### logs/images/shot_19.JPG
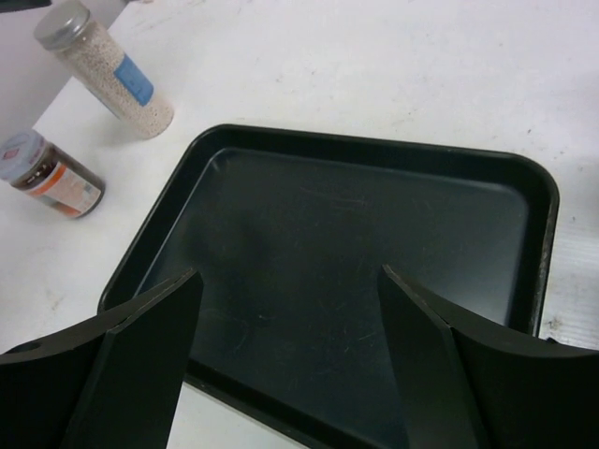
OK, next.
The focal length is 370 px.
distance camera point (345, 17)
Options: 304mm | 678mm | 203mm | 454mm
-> 454mm
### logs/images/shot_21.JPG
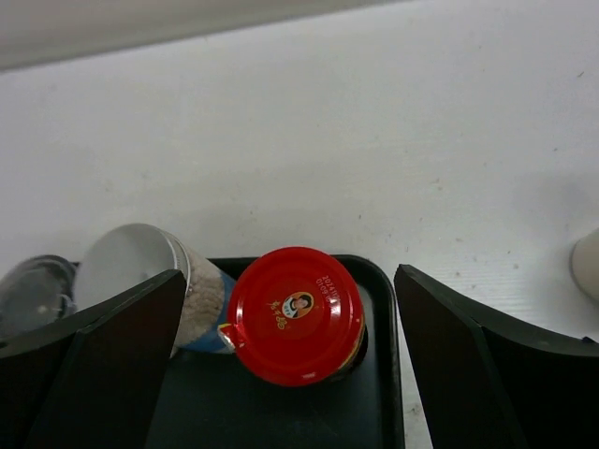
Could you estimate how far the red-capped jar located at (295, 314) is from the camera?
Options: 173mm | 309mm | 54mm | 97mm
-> 173mm
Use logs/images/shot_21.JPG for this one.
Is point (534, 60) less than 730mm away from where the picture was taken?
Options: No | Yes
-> Yes
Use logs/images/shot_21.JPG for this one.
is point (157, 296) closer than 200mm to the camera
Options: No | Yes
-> Yes
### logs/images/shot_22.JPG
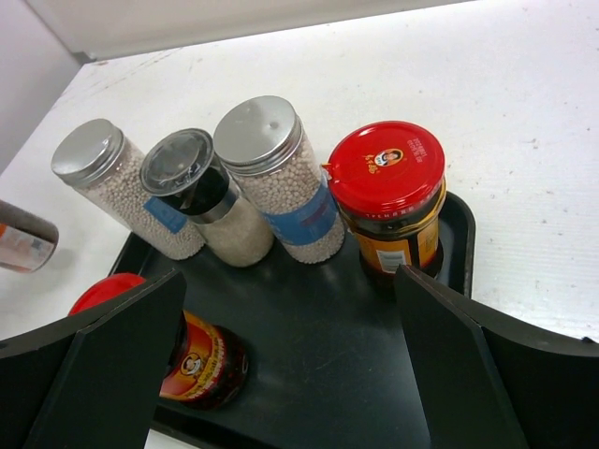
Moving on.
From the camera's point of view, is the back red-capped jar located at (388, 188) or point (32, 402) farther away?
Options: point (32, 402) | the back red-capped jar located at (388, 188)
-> the back red-capped jar located at (388, 188)
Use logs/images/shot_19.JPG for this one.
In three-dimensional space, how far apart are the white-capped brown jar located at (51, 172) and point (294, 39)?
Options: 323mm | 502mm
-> 323mm
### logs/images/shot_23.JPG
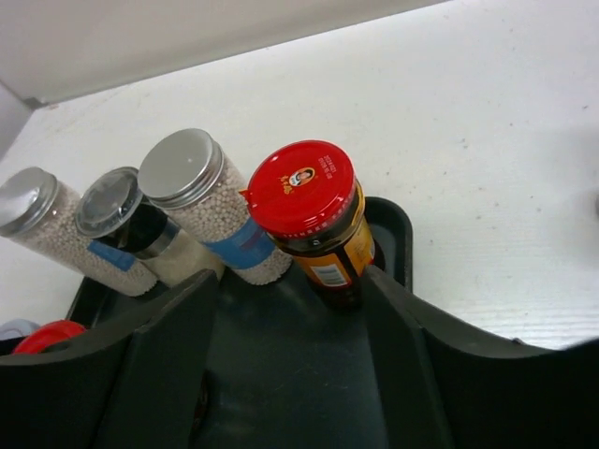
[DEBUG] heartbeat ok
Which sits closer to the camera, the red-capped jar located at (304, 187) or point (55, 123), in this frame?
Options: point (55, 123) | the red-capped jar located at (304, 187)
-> the red-capped jar located at (304, 187)
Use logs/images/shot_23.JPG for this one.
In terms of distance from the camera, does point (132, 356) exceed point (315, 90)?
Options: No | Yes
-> No
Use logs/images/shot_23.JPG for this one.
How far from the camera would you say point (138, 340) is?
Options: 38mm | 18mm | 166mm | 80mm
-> 80mm
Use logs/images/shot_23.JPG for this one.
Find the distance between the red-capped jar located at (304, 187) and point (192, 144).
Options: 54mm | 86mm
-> 86mm
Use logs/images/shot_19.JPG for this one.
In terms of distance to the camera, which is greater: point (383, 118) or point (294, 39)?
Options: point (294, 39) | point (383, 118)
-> point (294, 39)
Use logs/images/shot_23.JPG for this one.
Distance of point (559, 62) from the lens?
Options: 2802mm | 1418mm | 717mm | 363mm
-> 363mm
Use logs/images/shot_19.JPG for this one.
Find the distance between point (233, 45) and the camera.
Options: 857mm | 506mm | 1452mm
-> 506mm
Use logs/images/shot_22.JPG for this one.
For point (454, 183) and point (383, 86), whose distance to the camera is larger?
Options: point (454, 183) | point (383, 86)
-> point (383, 86)
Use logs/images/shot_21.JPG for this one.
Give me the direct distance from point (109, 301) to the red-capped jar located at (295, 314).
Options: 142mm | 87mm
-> 87mm
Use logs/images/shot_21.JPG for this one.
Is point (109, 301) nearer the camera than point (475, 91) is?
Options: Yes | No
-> Yes
